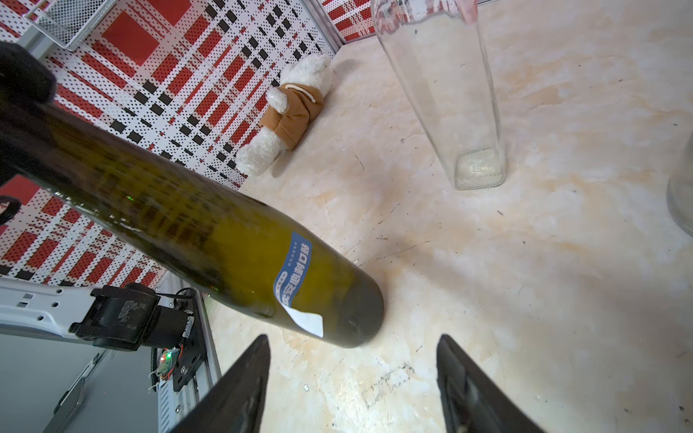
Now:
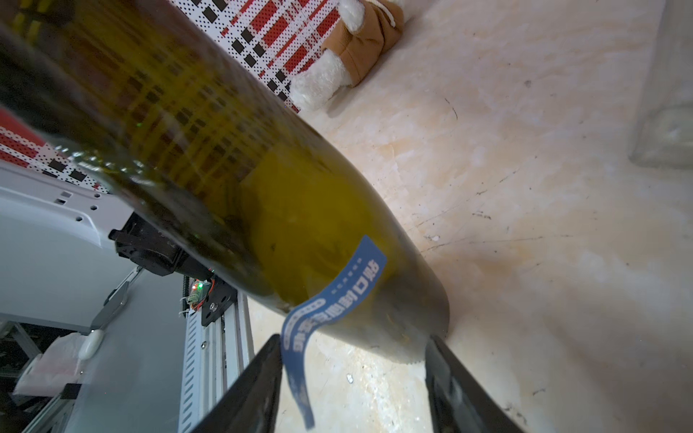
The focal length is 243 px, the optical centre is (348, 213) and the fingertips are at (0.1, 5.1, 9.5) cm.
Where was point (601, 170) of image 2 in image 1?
[441, 195]
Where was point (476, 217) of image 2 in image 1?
[379, 240]
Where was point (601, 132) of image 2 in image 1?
[441, 170]
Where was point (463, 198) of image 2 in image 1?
[371, 228]
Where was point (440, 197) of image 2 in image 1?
[357, 230]
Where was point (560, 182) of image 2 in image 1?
[422, 207]
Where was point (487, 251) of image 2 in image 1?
[386, 263]
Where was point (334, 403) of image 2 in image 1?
[296, 412]
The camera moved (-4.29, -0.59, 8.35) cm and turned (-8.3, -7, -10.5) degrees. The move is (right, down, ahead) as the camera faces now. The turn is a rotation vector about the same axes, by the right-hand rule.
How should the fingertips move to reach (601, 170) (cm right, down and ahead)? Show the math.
Match in image 1: (441, 195)
Lens distortion: small
Without the rotation = (441, 195) rotated by (8.3, 7, 10.5) degrees = (484, 179)
Disparity in x = 484 - 601 = -117 px
Pixels from centre = 484 - 348 = 136 px
Depth = (focal length * move right - pixels from centre * move ahead) / disparity = (243 * (-4.29) - 136 * 8.35) / (-117) = (-1042.47 - 1135.6) / (-117) = -2178.07 / (-117) = 18.6 cm
Right of the camera ~ 19.4 cm
Down from the camera ~ -3.0 cm
Offset = (right, down, depth) - fingertips = (19.4, -3.0, 18.6) - (0.1, 5.1, 9.5) = (19.3, -8.1, 9.1) cm
Is that point where the fingertips would close? no
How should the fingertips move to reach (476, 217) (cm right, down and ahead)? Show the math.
Match in image 1: (379, 240)
Lens distortion: small
Without the rotation = (379, 240) rotated by (8.3, 7, 10.5) degrees = (407, 213)
Disparity in x = 407 - 476 = -69 px
Pixels from centre = 407 - 348 = 59 px
Depth = (focal length * move right - pixels from centre * move ahead) / disparity = (243 * (-4.29) - 59 * 8.35) / (-69) = (-1042.47 - 492.65) / (-69) = -1535.12 / (-69) = 22.2 cm
Right of the camera = (x - centre x) * depth / focal length = (476 - 348) * 22.2 / 243 = 11.7 cm
Down from the camera = (y - centre y) * depth / focal length = (217 - 213) * 22.2 / 243 = 0.4 cm
Offset = (right, down, depth) - fingertips = (11.7, 0.4, 22.2) - (0.1, 5.1, 9.5) = (11.6, -4.7, 12.7) cm
Is that point where the fingertips would close? no
